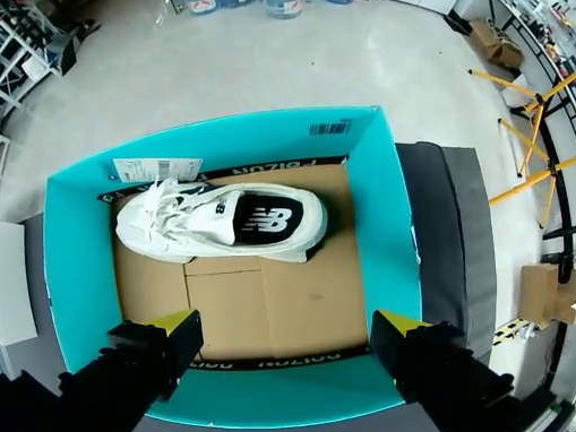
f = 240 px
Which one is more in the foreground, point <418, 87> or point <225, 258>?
I'd say point <225, 258>.
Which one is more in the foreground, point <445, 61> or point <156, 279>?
I'd say point <156, 279>.
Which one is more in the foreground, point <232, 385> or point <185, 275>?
I'd say point <232, 385>.
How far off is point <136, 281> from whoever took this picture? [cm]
Maybe 31.2 cm.
